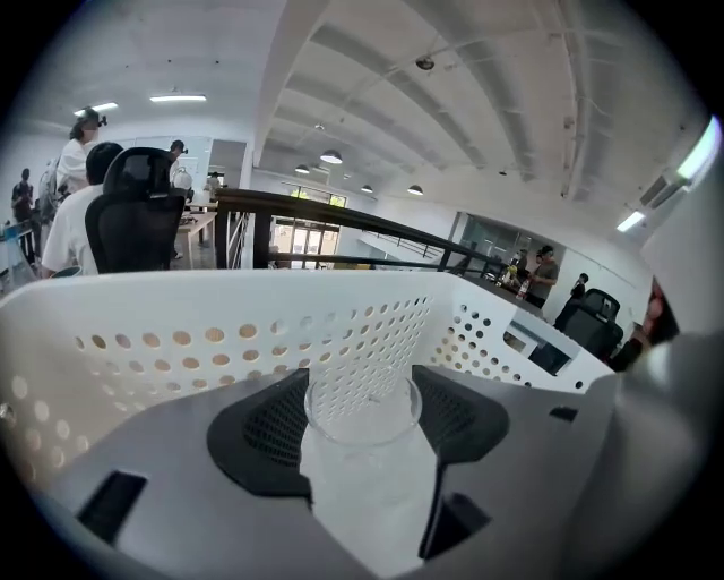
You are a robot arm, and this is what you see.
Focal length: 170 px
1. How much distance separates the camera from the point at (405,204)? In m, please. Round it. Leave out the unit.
6.26
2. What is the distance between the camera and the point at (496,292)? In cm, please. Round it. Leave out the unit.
132
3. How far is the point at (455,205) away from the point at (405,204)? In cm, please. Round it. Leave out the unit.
199
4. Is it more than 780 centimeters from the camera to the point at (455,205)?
Nope.
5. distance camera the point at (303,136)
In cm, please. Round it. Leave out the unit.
419
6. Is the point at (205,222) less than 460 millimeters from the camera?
Nope.
